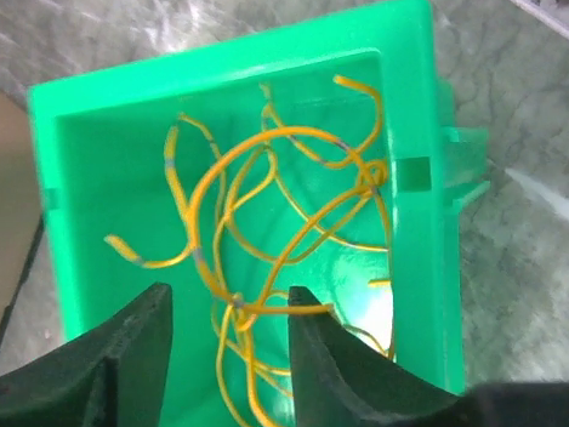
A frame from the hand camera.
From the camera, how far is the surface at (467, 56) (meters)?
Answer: 0.176 meters.
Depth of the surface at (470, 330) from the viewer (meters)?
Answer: 0.186 meters.
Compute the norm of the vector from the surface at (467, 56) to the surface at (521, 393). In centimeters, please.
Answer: 16.1 centimeters.
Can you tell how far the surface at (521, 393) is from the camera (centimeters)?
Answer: 3.4 centimeters.
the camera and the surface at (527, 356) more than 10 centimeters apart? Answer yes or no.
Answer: Yes.
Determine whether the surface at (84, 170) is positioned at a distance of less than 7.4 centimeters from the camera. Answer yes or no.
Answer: No.
